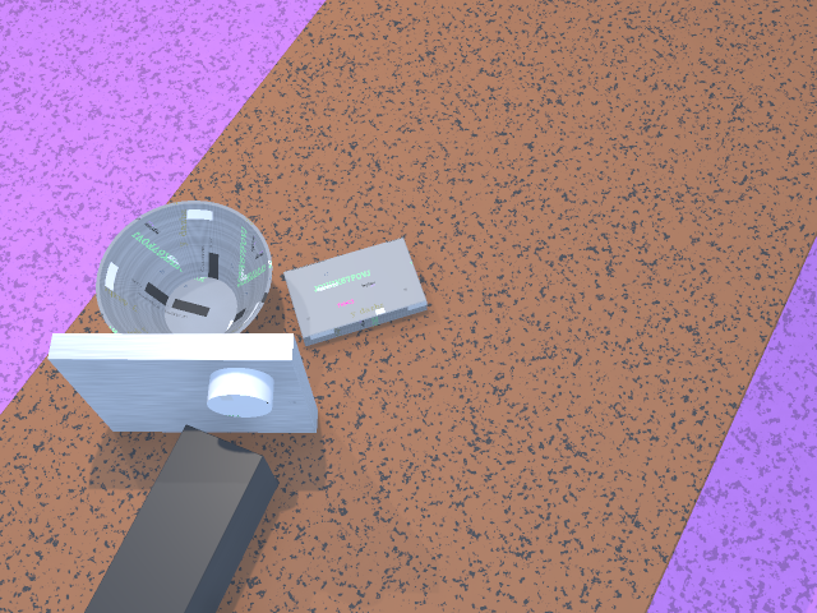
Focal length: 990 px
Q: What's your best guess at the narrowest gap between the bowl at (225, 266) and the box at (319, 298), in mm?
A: 32
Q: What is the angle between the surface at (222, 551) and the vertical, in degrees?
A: 1
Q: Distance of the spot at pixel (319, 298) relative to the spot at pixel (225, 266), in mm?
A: 99
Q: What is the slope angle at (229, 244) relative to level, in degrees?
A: 59
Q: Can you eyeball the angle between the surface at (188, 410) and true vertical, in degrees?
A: 0
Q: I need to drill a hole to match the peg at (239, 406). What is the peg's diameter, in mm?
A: 50
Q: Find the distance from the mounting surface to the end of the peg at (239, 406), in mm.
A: 22
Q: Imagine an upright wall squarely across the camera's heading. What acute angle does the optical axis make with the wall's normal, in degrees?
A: 64
